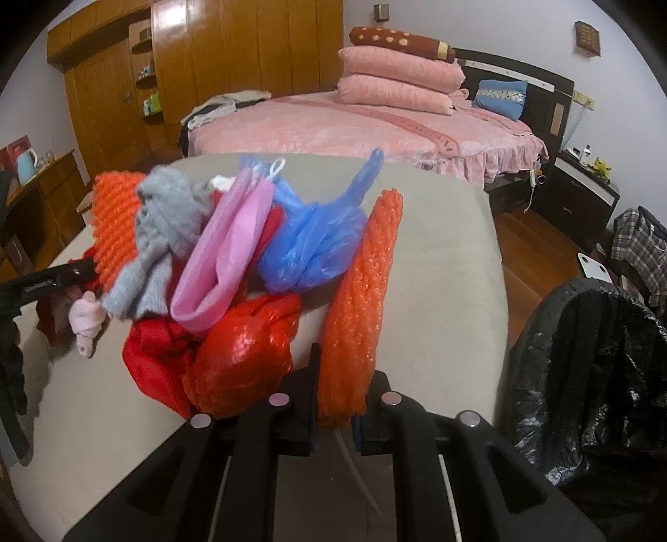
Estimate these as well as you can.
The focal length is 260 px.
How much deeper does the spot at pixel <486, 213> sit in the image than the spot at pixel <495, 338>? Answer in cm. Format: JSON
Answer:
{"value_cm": 12.2}
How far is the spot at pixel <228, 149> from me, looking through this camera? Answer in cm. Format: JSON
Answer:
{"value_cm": 55.5}
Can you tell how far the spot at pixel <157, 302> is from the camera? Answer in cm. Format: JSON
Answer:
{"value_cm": 9.3}
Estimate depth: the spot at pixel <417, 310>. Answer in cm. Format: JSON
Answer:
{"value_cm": 16.0}
